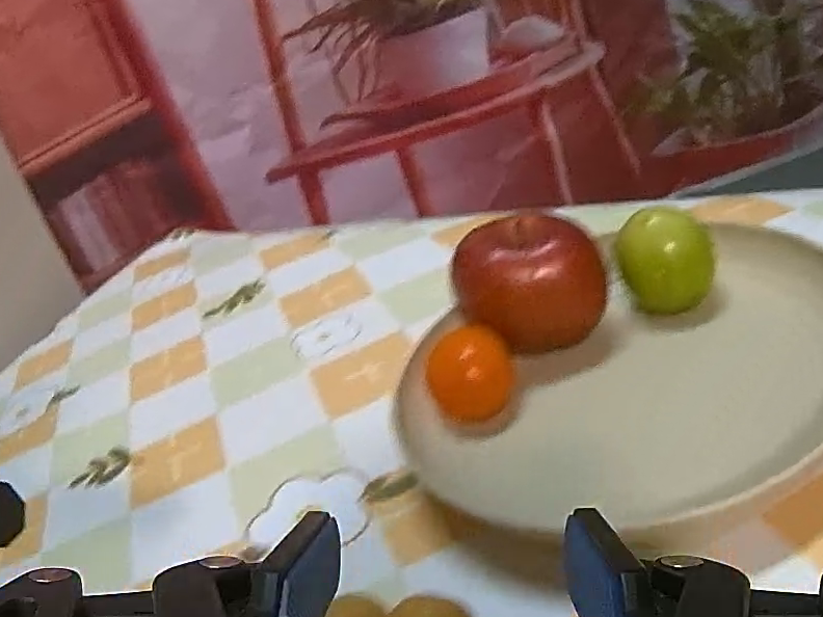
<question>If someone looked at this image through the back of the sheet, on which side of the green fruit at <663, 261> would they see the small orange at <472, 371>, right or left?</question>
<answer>Right</answer>
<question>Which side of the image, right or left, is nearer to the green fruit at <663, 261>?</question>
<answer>Right</answer>
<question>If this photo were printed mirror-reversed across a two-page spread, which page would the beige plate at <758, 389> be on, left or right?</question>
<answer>Left</answer>
